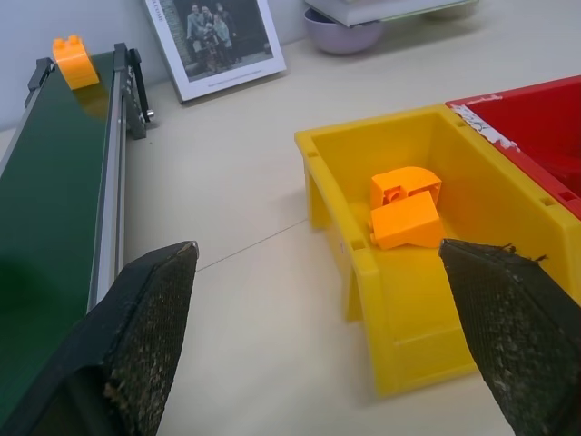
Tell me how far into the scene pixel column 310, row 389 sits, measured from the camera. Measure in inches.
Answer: 8.3 inches
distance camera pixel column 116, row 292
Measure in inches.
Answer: 2.7 inches
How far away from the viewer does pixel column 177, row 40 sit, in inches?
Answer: 18.2 inches
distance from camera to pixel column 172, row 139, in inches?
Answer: 17.1 inches
